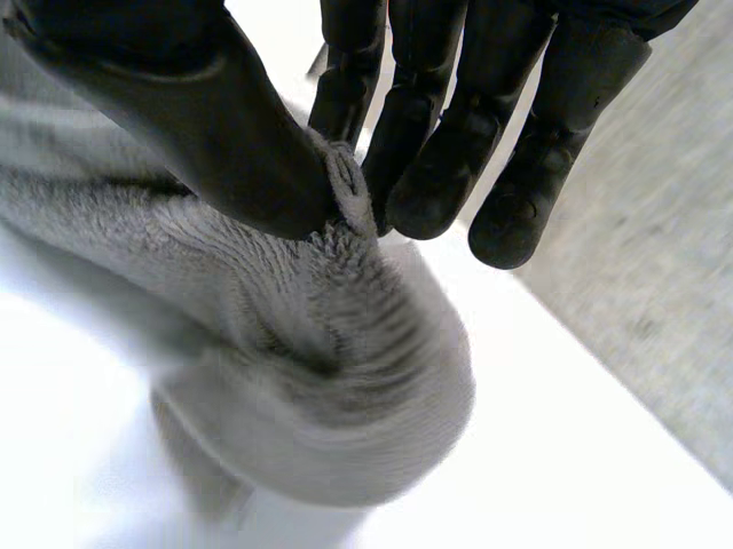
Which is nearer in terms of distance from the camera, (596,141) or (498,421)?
(498,421)

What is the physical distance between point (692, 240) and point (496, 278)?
9.04 inches

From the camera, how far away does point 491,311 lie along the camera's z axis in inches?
19.19

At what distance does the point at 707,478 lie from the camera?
0.493 metres

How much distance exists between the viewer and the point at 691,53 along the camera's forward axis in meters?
0.538

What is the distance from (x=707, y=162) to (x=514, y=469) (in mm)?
469

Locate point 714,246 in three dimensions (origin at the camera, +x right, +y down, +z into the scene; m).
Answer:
(0.407, -0.028, 0.517)

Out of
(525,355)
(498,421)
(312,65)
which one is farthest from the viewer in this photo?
(312,65)

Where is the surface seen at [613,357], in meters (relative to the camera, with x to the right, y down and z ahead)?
(0.324, 0.112, 0.579)

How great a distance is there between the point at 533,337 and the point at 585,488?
212 mm

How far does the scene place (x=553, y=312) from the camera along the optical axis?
629 mm

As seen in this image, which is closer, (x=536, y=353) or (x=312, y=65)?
(x=536, y=353)

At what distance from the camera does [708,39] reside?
1.732 feet

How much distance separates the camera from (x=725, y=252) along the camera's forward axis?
0.511 m

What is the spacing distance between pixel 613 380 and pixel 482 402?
34.2cm

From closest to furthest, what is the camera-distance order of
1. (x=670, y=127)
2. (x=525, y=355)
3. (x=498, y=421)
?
(x=498, y=421) < (x=525, y=355) < (x=670, y=127)

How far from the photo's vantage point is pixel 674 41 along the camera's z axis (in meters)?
0.550

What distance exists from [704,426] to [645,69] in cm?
44.1

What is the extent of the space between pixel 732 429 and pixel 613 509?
0.306 meters

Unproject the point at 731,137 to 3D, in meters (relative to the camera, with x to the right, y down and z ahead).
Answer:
(0.422, -0.152, 0.512)

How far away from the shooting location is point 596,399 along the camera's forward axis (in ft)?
1.553

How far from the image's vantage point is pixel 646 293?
55.9 cm
